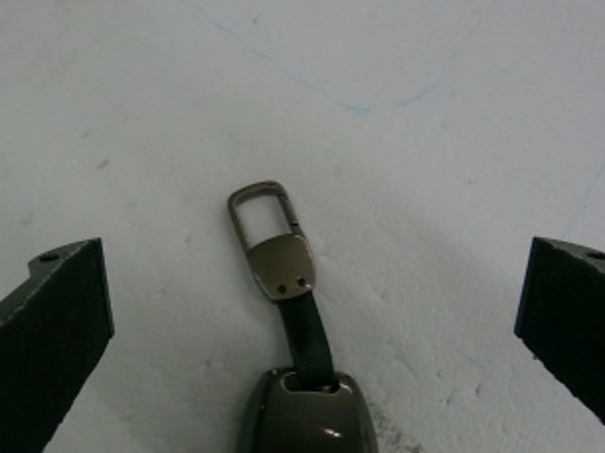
depth from camera for the dark metal key fob at (309,430)
I need it in cm. Return JSON. Answer: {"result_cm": 11.5}
Grasp planning: width of the silver clasp at (279,258) in cm? Return JSON. Answer: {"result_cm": 2.0}
Not the pixel distance, the real one: how far is the dark metal key fob at (309,430) from the silver clasp at (279,258) in cm? Return JSON. Answer: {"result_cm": 5.2}
